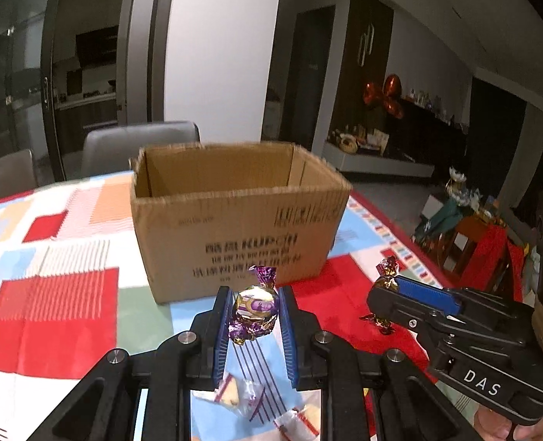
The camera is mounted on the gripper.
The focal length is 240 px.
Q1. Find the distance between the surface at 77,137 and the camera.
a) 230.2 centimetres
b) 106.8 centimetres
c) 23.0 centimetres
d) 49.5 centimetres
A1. a

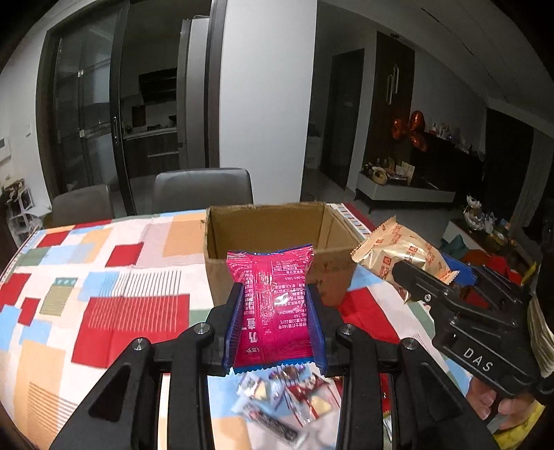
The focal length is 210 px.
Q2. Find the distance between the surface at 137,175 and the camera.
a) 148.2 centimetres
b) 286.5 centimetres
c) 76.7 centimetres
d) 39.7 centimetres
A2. b

